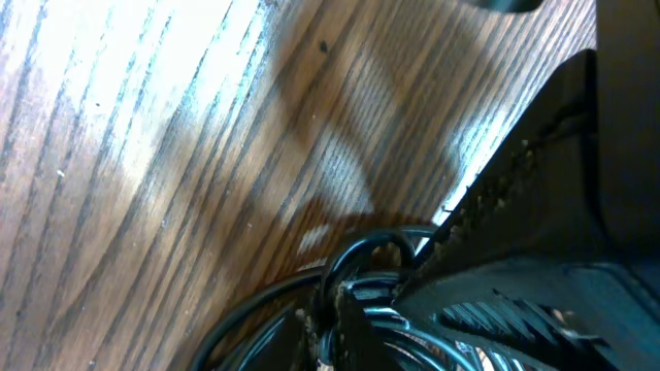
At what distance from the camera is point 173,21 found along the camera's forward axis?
0.095m

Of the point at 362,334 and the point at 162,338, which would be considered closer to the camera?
the point at 362,334

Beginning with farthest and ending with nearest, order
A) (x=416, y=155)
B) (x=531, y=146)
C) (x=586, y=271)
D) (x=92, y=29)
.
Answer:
1. (x=416, y=155)
2. (x=92, y=29)
3. (x=531, y=146)
4. (x=586, y=271)

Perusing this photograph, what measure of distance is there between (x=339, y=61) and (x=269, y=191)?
1.87 inches

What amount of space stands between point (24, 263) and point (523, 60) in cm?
17.6

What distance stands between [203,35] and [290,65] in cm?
2.6

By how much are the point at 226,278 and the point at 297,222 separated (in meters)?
0.030

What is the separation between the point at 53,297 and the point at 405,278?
0.364 feet

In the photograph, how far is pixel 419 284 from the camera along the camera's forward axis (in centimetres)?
8.6

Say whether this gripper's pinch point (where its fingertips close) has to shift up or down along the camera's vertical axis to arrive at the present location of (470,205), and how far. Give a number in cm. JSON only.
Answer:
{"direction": "up", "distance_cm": 2.9}

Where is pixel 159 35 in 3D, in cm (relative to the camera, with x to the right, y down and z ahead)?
(-4.9, -4.3, 9.5)

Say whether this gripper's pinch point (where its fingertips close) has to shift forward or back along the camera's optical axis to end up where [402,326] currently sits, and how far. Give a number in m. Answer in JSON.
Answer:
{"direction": "forward", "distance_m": 0.023}

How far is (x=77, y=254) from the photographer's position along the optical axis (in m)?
0.102

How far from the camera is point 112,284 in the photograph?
0.105 metres

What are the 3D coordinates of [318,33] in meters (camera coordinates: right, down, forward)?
(-0.004, -0.047, 0.104)

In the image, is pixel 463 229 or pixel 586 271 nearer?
pixel 586 271

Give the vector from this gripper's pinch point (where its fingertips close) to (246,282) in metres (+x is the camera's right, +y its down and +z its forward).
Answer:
(-0.028, -0.001, 0.018)

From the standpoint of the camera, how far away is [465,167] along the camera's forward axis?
0.401 ft

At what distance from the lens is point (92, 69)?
0.307 feet

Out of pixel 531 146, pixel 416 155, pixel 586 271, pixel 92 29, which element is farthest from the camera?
pixel 416 155

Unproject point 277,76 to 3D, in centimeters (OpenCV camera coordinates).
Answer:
(-1.6, -3.4, 10.4)

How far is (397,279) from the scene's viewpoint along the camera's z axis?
111mm

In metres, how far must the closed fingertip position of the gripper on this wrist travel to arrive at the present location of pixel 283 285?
0.024

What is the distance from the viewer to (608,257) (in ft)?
0.118

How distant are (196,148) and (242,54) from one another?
0.032 meters

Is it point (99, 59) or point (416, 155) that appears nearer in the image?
point (99, 59)

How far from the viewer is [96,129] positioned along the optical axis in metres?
0.096
